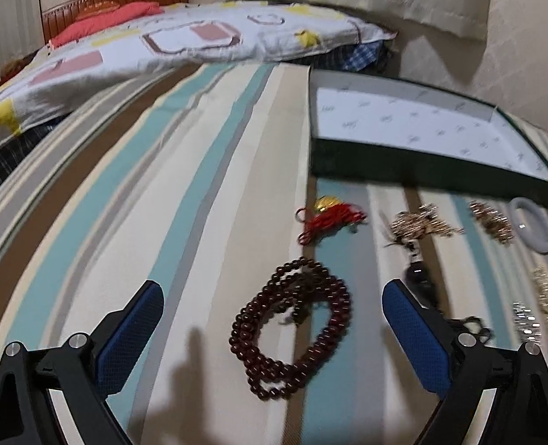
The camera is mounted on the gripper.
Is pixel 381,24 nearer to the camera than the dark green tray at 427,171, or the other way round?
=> The dark green tray at 427,171
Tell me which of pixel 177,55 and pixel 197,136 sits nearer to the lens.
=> Pixel 197,136
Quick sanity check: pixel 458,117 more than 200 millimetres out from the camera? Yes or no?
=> Yes
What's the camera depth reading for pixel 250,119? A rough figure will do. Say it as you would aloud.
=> Two hundred eighty-two millimetres
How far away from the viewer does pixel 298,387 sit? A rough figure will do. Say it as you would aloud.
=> One hundred fourteen millimetres
